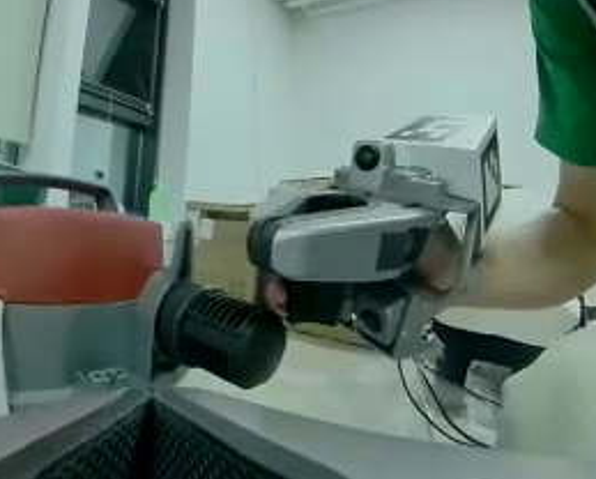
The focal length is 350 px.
The range offset of the spot at column 153, row 279 beyond the inlet at column 222, row 337 is three centimetres.
Measured from the camera, the spot at column 318, row 1 is two hundred ninety-five centimetres away.
Relative to the camera, the spot at column 123, row 176 sits at a depth of one hundred eighty-five centimetres.
